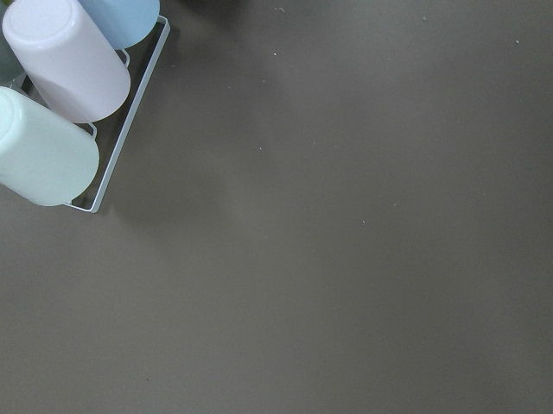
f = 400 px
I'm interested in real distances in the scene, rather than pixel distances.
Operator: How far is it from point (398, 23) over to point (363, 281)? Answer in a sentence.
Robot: The actual distance between point (398, 23) and point (363, 281) is close to 29.9 cm.
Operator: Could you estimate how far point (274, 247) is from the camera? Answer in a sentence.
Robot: From the viewpoint of this photo, point (274, 247) is 42.8 cm away.
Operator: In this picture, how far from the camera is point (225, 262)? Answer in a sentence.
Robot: The range from the camera to point (225, 262) is 42.4 cm.
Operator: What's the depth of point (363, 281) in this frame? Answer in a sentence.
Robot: Relative to the camera, point (363, 281) sits at a depth of 42.9 cm.
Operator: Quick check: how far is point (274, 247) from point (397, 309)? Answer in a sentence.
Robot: The actual distance between point (274, 247) and point (397, 309) is close to 14.6 cm.
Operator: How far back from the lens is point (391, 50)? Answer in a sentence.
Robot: Relative to the camera, point (391, 50) sits at a depth of 46.0 cm.
